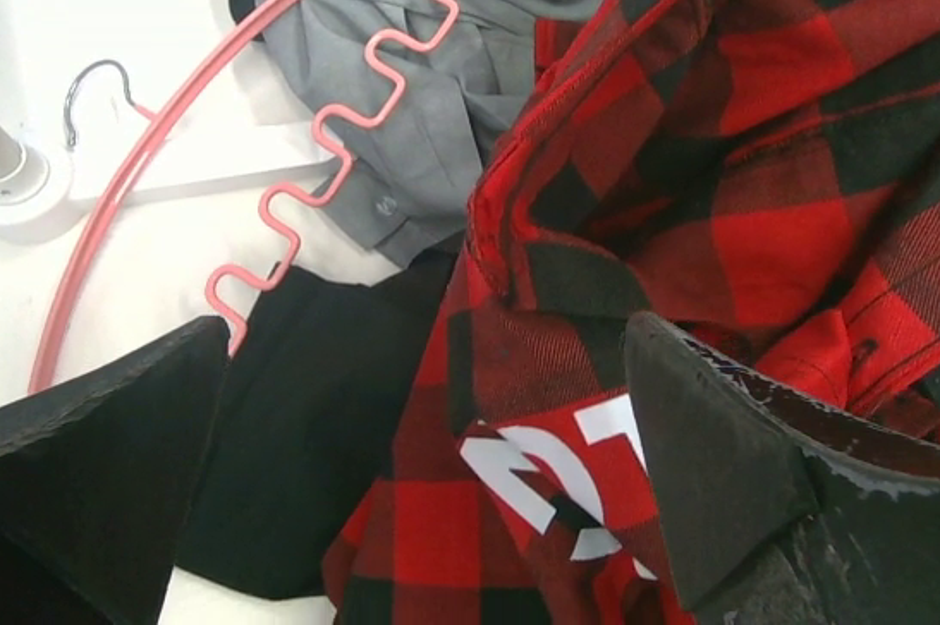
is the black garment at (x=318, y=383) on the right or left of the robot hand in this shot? Left.
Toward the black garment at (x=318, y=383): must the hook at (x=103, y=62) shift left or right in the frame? Right.
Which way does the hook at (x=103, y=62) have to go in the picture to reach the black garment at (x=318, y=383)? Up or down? Down.
